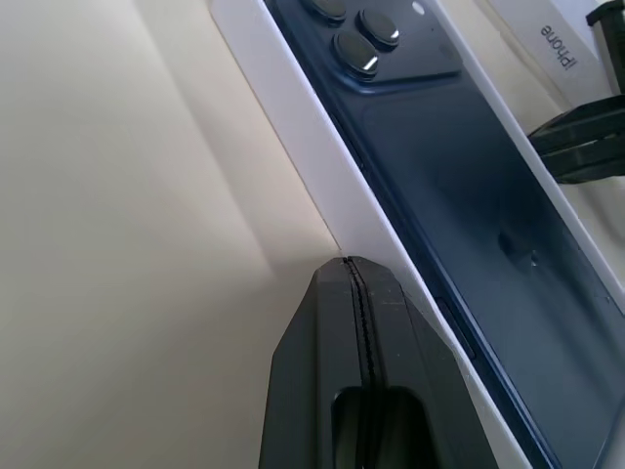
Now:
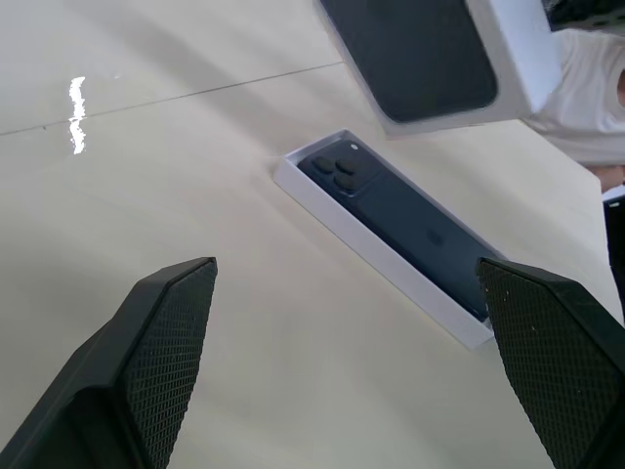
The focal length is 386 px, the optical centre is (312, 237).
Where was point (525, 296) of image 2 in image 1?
on the gripper
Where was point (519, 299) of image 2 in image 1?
on the gripper
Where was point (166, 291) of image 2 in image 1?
on the gripper
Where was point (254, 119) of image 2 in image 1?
out of view
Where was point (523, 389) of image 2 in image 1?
on the gripper
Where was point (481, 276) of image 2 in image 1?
on the gripper
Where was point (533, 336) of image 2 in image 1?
on the gripper
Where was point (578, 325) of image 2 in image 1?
on the gripper
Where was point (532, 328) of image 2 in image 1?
on the gripper
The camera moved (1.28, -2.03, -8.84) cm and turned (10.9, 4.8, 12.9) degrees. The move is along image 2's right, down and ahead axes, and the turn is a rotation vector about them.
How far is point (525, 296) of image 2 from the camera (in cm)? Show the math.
Match in image 1: it moves with the camera, so can't triangulate
Estimated depth: about 8.0 cm
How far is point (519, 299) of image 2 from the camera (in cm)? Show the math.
Match in image 1: it moves with the camera, so can't triangulate
Estimated depth: about 8.3 cm
